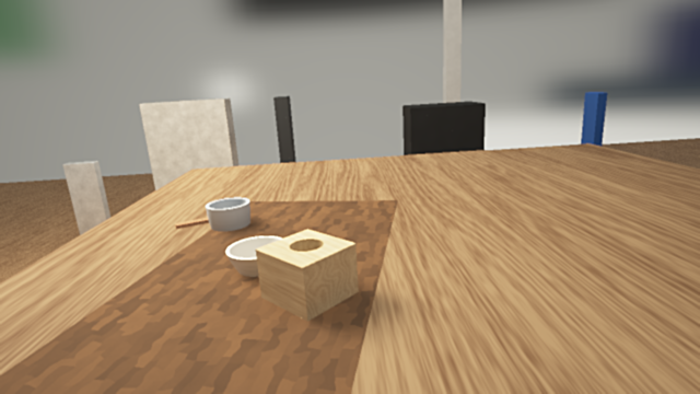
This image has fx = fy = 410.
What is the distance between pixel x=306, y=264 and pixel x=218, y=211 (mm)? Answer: ~304 mm
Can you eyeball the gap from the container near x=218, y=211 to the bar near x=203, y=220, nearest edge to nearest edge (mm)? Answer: ~7 mm
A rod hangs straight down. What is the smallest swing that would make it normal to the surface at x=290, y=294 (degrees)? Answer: ~90 degrees
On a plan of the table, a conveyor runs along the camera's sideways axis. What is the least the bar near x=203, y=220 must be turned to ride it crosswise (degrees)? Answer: ~63 degrees
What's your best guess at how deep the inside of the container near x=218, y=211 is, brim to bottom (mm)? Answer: ~31 mm
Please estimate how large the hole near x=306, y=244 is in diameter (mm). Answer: ~35 mm
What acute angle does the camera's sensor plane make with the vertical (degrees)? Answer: ~15 degrees
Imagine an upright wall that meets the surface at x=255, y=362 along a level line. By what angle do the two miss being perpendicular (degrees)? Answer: ~0 degrees
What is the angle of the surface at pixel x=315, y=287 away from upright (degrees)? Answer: ~0 degrees
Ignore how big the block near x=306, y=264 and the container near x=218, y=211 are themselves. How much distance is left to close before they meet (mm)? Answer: ~211 mm
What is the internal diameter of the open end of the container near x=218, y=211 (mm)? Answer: ~59 mm
